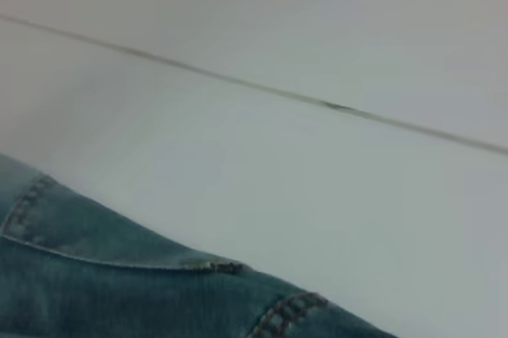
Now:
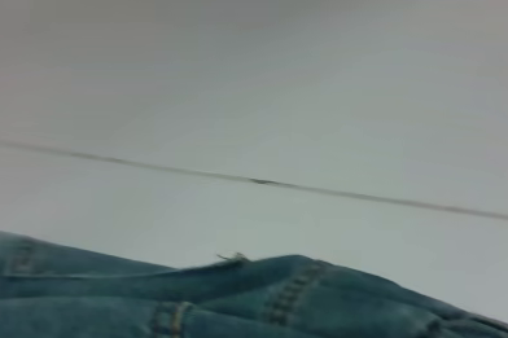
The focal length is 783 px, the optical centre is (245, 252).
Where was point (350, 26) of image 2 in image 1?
out of view
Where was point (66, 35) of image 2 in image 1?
out of view
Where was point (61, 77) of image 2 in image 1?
out of view
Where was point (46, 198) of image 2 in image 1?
[98, 100]
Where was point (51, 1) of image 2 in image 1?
out of view
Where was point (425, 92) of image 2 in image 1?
out of view
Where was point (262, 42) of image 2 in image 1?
out of view
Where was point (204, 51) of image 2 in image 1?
out of view
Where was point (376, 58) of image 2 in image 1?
out of view
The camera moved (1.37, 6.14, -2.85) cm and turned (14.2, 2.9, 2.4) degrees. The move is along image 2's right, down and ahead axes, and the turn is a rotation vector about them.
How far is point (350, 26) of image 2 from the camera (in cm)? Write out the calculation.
In image 1: out of view, so can't triangulate
Estimated depth ≈ 74.0 cm
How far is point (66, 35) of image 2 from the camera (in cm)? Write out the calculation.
In image 1: out of view, so can't triangulate
Estimated depth ≈ 80.3 cm
